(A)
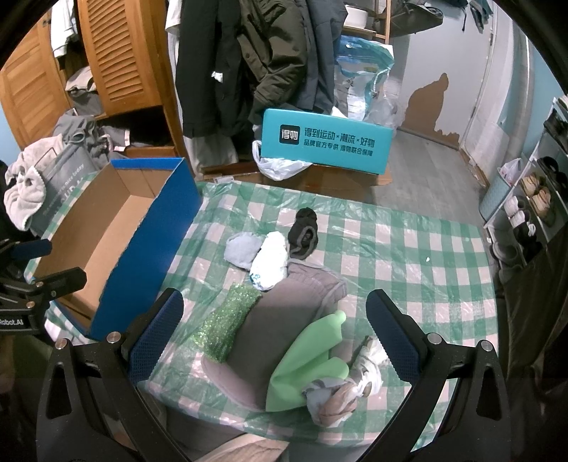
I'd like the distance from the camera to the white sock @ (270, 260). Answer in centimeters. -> Around 30.6 cm
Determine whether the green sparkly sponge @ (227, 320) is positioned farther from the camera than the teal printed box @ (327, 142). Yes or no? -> No
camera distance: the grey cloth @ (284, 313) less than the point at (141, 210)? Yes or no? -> Yes
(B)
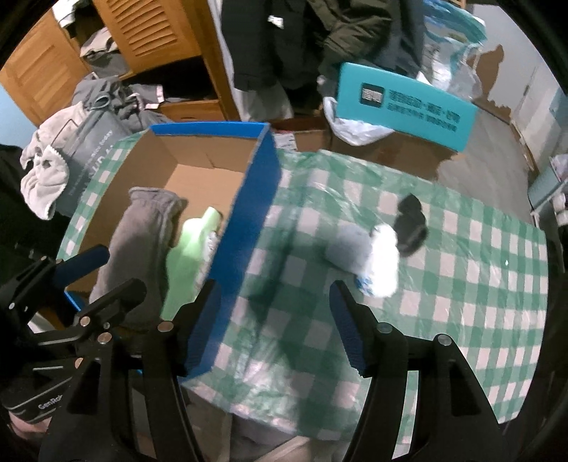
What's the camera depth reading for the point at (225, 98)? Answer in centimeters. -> Around 70.1 cm
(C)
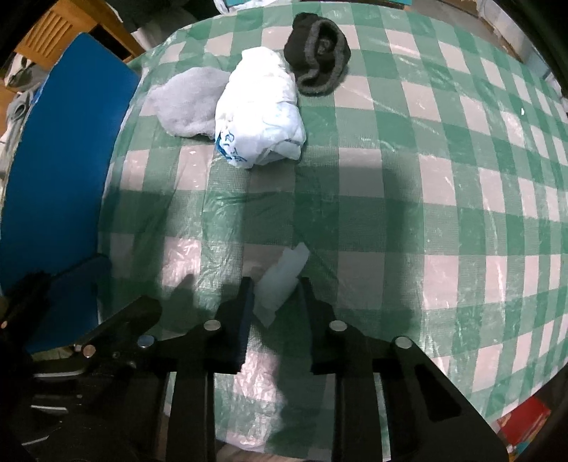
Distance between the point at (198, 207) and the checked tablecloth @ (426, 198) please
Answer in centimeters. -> Around 15.5 cm
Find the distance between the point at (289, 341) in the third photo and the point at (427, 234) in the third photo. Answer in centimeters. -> Around 11.1 cm
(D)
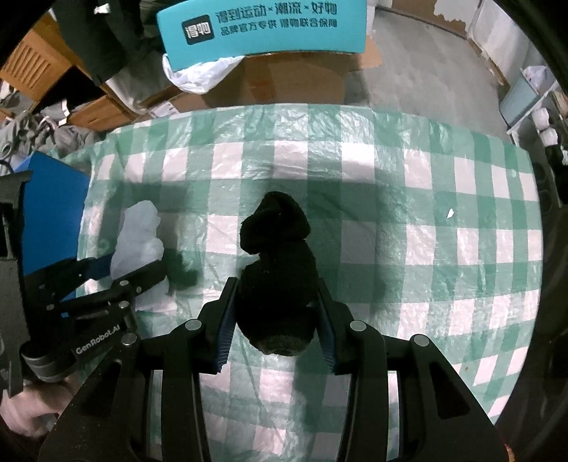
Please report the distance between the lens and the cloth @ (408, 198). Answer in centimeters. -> Around 16.6 cm
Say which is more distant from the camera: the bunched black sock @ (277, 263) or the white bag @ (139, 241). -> The white bag
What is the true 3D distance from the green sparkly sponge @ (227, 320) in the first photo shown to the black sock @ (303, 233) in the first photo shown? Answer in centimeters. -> Around 16.4 cm
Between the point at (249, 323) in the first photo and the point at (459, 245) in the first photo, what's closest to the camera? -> The point at (249, 323) in the first photo
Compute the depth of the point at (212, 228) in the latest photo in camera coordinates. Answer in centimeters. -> Around 19.5 cm
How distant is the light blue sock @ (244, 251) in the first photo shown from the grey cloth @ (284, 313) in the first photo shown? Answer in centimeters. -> Around 10.5 cm
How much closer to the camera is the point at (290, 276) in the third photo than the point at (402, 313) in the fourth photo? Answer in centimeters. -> 3.1 cm
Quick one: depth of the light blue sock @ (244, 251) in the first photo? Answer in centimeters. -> Around 30.4 cm
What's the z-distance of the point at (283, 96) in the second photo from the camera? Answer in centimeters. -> Around 71.2 cm
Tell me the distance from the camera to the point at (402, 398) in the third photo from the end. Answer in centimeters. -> Around 4.1 cm
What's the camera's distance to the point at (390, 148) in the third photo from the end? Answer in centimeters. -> Around 47.8 cm
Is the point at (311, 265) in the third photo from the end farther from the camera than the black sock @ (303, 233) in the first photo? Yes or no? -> No
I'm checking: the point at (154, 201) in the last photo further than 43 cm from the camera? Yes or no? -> No
